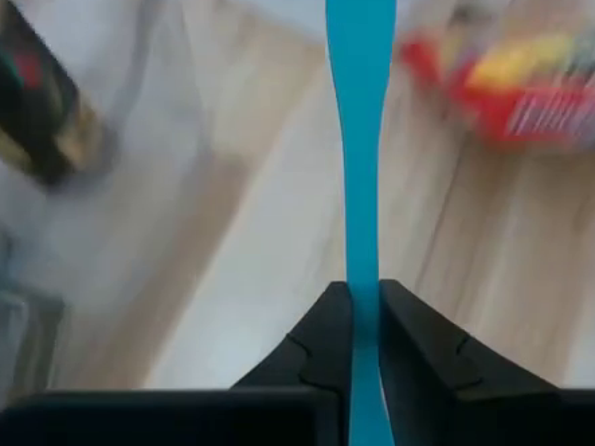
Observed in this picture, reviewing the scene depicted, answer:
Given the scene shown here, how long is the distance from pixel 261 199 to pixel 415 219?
3.19 inches

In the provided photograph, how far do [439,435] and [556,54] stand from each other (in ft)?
0.584

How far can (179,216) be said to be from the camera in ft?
0.756

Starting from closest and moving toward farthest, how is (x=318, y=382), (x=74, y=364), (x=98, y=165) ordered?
(x=318, y=382), (x=74, y=364), (x=98, y=165)

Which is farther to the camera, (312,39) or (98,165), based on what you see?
(312,39)

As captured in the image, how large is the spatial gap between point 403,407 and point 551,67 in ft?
0.533

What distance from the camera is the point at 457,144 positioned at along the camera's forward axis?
0.235 meters

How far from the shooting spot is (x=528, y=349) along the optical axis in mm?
193

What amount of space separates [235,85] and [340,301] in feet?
0.661

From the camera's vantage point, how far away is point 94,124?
8.81 inches

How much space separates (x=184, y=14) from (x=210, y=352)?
0.213 m

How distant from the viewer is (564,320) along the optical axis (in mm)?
196

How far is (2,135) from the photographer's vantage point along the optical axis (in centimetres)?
18.9

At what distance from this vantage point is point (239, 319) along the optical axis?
0.208 meters

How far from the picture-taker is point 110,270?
0.222m

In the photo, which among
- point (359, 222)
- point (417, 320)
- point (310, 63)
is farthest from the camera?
point (310, 63)

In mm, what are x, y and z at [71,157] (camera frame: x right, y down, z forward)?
(-109, -31, 217)

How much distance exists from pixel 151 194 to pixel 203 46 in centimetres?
10.3

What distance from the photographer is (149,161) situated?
0.800 feet

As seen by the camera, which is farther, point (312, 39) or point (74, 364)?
point (312, 39)

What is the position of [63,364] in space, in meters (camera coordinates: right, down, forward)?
(-0.107, 0.065, 0.206)

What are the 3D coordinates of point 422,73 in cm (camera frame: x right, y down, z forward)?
(7.0, -8.4, 24.0)

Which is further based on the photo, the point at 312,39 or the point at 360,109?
the point at 312,39
